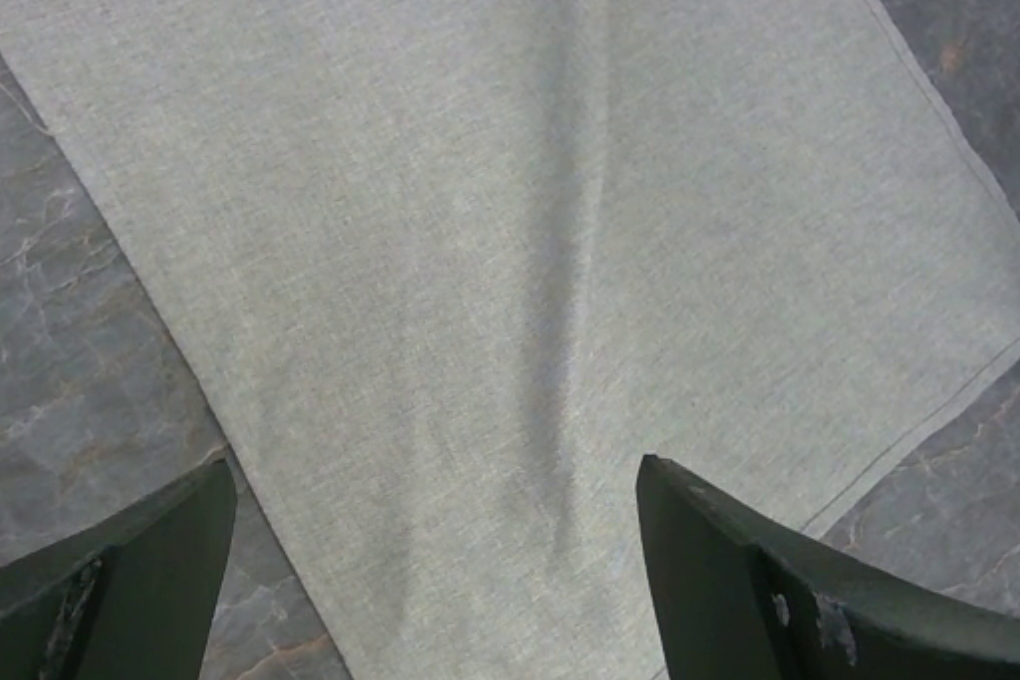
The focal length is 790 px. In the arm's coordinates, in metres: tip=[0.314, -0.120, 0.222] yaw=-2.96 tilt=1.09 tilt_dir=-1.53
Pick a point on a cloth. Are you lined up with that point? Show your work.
Cloth: pixel (500, 200)
Going straight down, the gripper lands at: (321, 513)
Error right in the picture ≈ 0.086 m
Error up in the picture ≈ 0.156 m
Picture right, in the arm's axes = (cos(yaw), sin(yaw)) = (cos(-2.96), sin(-2.96)) = (-0.984, -0.181)
Picture up, in the arm's axes = (-sin(yaw), cos(yaw)) = (0.181, -0.984)
Move = error right * picture right + error up * picture up = 0.086 * (-0.984, -0.181) + 0.156 * (0.181, -0.984) = (-0.056, -0.169) m
Goal = tip + move = (0.314, -0.120) + (-0.056, -0.169) = (0.258, -0.289) m
Length of the move = sqrt((-0.056)^2 + (-0.169)^2) = 0.178 m
Lined up (within 0.02 m)? 0.178 >= 0.02, so no
